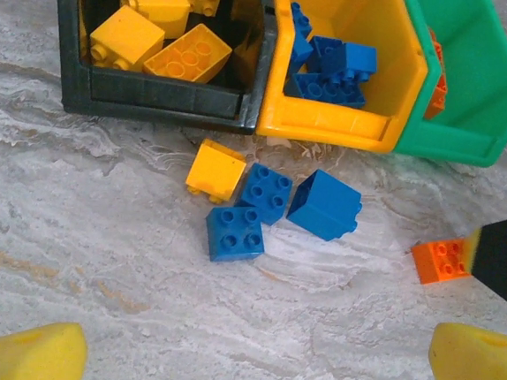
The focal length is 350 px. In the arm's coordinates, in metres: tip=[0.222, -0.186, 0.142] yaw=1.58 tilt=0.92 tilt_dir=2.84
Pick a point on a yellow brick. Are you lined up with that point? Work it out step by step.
Yellow brick: at (215, 172)
Spot straight below the gripper: (176, 353)
Error right in the picture ≈ 0.011 m
Error up in the picture ≈ 0.109 m
Picture right, in the arm's axes = (cos(yaw), sin(yaw)) = (cos(1.58), sin(1.58)) = (-0.009, 1.000)
Picture up, in the arm's axes = (-sin(yaw), cos(yaw)) = (-1.000, -0.009)
Move = error right · picture right + error up · picture up = 0.011 · (-0.009, 1.000) + 0.109 · (-1.000, -0.009) = (-0.109, 0.010) m
Goal = tip + move = (0.222, -0.186) + (-0.109, 0.010) = (0.113, -0.176) m
Length of the move = √((-0.109)² + 0.010²) = 0.109 m
Lined up (within 0.02 m)? 0.109 ≥ 0.02, so no
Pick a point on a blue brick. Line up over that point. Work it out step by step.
Blue brick: at (267, 189)
Spot straight below the gripper: (176, 353)
Error right in the picture ≈ 0.049 m
Error up in the picture ≈ 0.106 m
Picture right, in the arm's axes = (cos(yaw), sin(yaw)) = (cos(1.58), sin(1.58)) = (-0.009, 1.000)
Picture up, in the arm's axes = (-sin(yaw), cos(yaw)) = (-1.000, -0.009)
Move = error right · picture right + error up · picture up = 0.049 · (-0.009, 1.000) + 0.106 · (-1.000, -0.009) = (-0.106, 0.048) m
Goal = tip + move = (0.222, -0.186) + (-0.106, 0.048) = (0.116, -0.138) m
Length of the move = √((-0.106)² + 0.048²) = 0.116 m
Lined up before the move (within 0.02 m)? 0.116 ≥ 0.02, so no
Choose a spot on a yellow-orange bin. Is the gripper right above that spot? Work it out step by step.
Yellow-orange bin: at (378, 24)
Spot straight below the gripper: (176, 353)
Error right in the picture ≈ 0.135 m
Error up in the picture ≈ 0.259 m
Picture right, in the arm's axes = (cos(yaw), sin(yaw)) = (cos(1.58), sin(1.58)) = (-0.009, 1.000)
Picture up, in the arm's axes = (-sin(yaw), cos(yaw)) = (-1.000, -0.009)
Move = error right · picture right + error up · picture up = 0.135 · (-0.009, 1.000) + 0.259 · (-1.000, -0.009) = (-0.260, 0.133) m
Goal = tip + move = (0.222, -0.186) + (-0.260, 0.133) = (-0.038, -0.053) m
Length of the move = √((-0.260)² + 0.133²) = 0.292 m
Lined up (within 0.02 m)? 0.292 ≥ 0.02, so no
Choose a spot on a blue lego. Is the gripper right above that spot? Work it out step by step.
Blue lego: at (325, 207)
Spot straight below the gripper: (176, 353)
Error right in the picture ≈ 0.087 m
Error up in the picture ≈ 0.093 m
Picture right, in the arm's axes = (cos(yaw), sin(yaw)) = (cos(1.58), sin(1.58)) = (-0.009, 1.000)
Picture up, in the arm's axes = (-sin(yaw), cos(yaw)) = (-1.000, -0.009)
Move = error right · picture right + error up · picture up = 0.087 · (-0.009, 1.000) + 0.093 · (-1.000, -0.009) = (-0.094, 0.086) m
Goal = tip + move = (0.222, -0.186) + (-0.094, 0.086) = (0.128, -0.100) m
Length of the move = √((-0.094)² + 0.086²) = 0.127 m
Lined up (within 0.02 m)? 0.127 ≥ 0.02, so no
